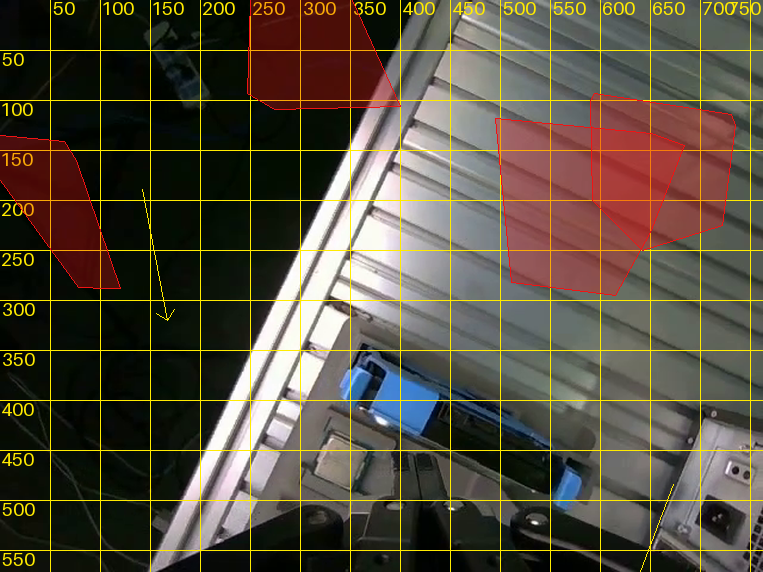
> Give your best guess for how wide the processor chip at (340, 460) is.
3.7 cm.
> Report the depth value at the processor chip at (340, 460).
34.8 cm.
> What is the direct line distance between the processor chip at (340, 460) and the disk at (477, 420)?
16.2 cm.
